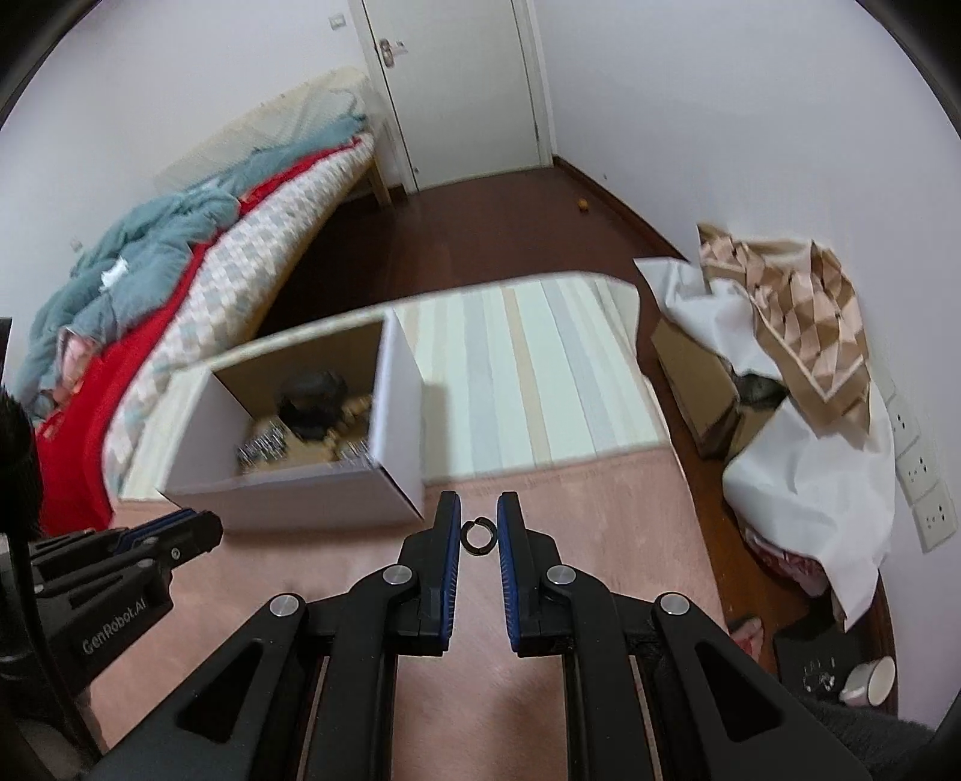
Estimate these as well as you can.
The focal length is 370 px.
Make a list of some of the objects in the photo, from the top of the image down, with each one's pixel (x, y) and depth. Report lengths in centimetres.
white cardboard box: [376, 357], 27.2 cm
bed: [536, 388], 27.4 cm
brown cardboard box: [704, 389], 59.2 cm
black round object: [309, 404], 24.9 cm

